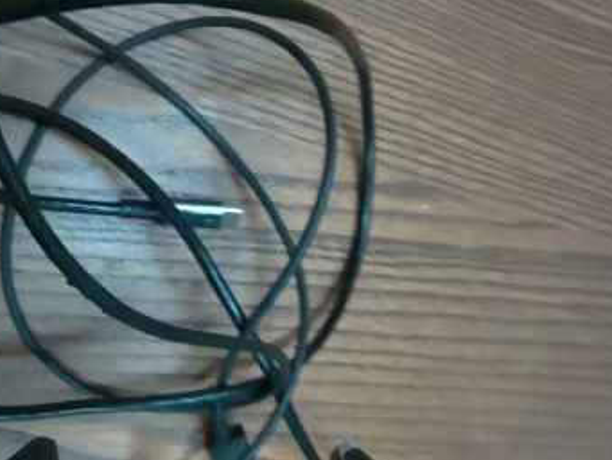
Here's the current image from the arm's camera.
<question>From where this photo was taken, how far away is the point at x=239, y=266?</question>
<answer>22.6 cm.</answer>
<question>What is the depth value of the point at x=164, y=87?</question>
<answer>20.6 cm.</answer>
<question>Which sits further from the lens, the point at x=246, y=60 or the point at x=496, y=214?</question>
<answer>The point at x=496, y=214.</answer>
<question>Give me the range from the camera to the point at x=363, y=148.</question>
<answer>25.0 cm.</answer>
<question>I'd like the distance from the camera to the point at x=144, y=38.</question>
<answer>20.4 cm.</answer>
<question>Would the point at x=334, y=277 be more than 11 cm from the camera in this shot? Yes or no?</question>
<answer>Yes.</answer>
